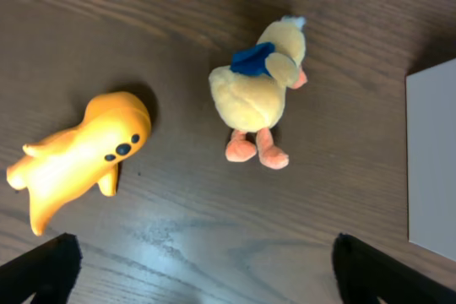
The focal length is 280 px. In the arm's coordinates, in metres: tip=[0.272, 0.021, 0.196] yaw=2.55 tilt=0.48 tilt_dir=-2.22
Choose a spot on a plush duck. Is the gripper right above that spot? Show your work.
Plush duck: at (250, 83)
Going straight down, the gripper lands at: (196, 187)
Gap right in the image ~ 0.046 m
Gap up in the image ~ 0.098 m
Image right, in the arm's axes = (cos(yaw), sin(yaw)) = (cos(2.55), sin(2.55)) = (-0.830, 0.558)
Image up, in the arm's axes = (-sin(yaw), cos(yaw)) = (-0.558, -0.830)
Move = gap right * image right + gap up * image up = 0.046 * (-0.830, 0.558) + 0.098 * (-0.558, -0.830) = (-0.093, -0.056) m
Target = tip + move = (0.272, 0.021) + (-0.093, -0.056) = (0.179, -0.035) m
Distance to move = sqrt((-0.093)**2 + (-0.056)**2) = 0.109 m
Lined up (within 0.02 m)? 0.109 >= 0.02, so no
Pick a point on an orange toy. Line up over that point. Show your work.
Orange toy: at (72, 160)
Going straight down, the gripper lands at: (196, 187)
Gap right in the image ~ -0.110 m
Gap up in the image ~ 0.029 m
Image right, in the arm's axes = (cos(yaw), sin(yaw)) = (cos(2.55), sin(2.55)) = (-0.830, 0.558)
Image up, in the arm's axes = (-sin(yaw), cos(yaw)) = (-0.558, -0.830)
Move = gap right * image right + gap up * image up = -0.110 * (-0.830, 0.558) + 0.029 * (-0.558, -0.830) = (0.075, -0.085) m
Target = tip + move = (0.272, 0.021) + (0.075, -0.085) = (0.347, -0.064) m
Distance to move = sqrt(0.075**2 + (-0.085)**2) = 0.113 m
Lined up before the move (within 0.02 m)? 0.113 >= 0.02, so no
